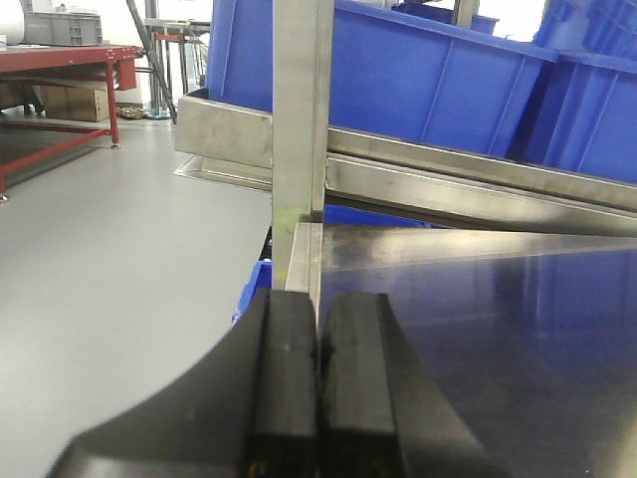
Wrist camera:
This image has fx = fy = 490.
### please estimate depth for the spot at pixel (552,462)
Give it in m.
0.271 meters.

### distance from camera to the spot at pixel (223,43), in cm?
64.0 centimeters.

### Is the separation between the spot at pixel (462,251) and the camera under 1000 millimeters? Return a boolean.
True

